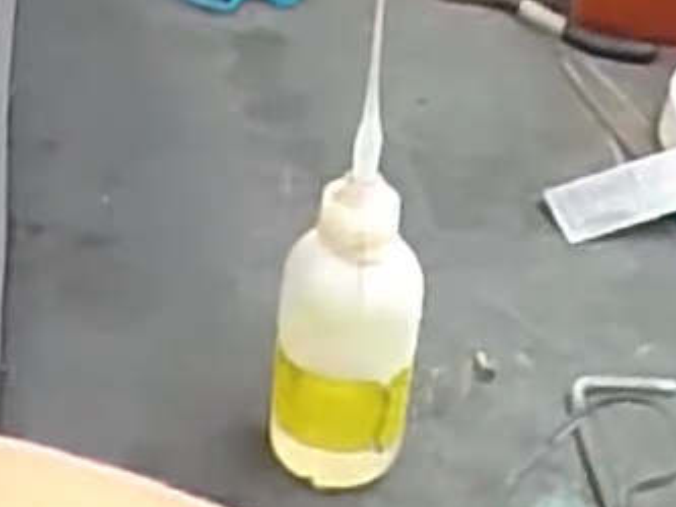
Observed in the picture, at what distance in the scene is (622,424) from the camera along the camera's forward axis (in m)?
0.411

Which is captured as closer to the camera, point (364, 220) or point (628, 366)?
point (364, 220)

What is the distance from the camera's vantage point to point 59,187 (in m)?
0.508

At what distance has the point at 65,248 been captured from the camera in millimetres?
485

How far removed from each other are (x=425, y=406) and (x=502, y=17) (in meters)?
0.269

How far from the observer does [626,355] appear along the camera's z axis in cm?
47.0

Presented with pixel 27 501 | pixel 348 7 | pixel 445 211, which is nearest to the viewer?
pixel 27 501

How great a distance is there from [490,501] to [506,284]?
0.313ft

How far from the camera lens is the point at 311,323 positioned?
1.241ft

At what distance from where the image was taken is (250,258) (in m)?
0.474

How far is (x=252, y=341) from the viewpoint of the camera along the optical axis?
44.7cm

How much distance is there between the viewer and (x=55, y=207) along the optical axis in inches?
19.64

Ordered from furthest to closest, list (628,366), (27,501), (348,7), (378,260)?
(348,7), (628,366), (378,260), (27,501)

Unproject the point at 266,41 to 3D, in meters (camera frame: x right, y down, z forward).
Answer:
(-0.029, -0.087, 0.595)

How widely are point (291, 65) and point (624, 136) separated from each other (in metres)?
0.136

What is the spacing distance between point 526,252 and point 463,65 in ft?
0.495

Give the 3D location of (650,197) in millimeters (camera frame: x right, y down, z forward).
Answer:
(110, -20, 522)

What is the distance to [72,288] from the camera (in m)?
0.469

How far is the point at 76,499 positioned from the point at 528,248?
9.85 inches

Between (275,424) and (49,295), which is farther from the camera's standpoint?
(49,295)

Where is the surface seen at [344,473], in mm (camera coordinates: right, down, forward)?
(2, 60, 401)

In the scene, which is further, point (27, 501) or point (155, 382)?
point (155, 382)

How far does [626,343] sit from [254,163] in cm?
14.9
